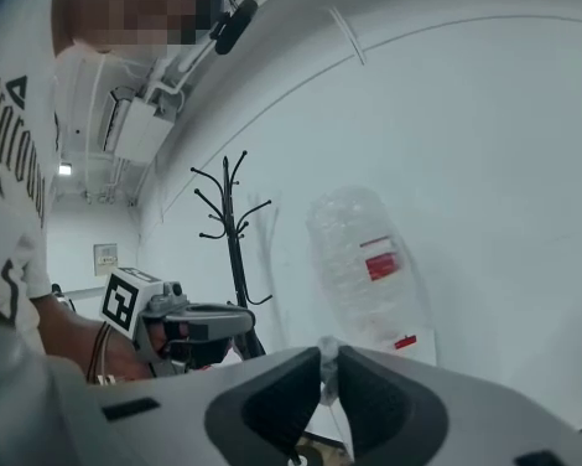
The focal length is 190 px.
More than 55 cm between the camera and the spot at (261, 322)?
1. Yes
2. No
1.
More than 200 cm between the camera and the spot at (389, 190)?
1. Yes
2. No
2.
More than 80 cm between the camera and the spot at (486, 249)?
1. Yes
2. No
2.
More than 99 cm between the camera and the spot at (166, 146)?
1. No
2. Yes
2.
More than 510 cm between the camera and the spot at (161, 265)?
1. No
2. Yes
1.
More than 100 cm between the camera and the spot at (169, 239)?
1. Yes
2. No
1.
